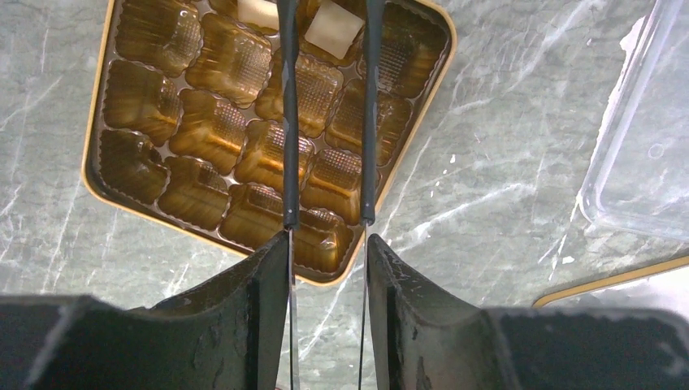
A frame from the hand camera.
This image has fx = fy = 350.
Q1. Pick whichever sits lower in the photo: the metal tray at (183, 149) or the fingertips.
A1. The fingertips.

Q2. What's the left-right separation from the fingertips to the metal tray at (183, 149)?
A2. 95 millimetres to the left.

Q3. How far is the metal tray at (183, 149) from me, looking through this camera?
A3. 218 millimetres.

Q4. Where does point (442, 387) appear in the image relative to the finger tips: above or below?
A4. Below.

